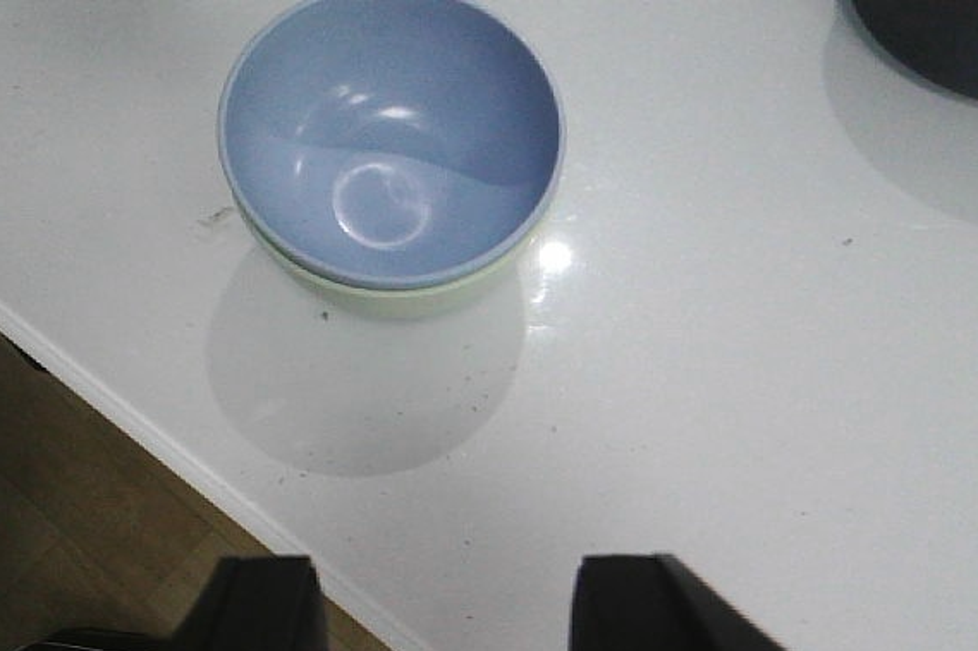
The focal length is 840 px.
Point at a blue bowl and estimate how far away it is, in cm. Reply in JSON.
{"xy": [392, 127], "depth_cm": 39.1}
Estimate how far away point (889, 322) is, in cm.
38.1
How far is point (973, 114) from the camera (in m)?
0.43
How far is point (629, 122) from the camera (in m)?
0.43
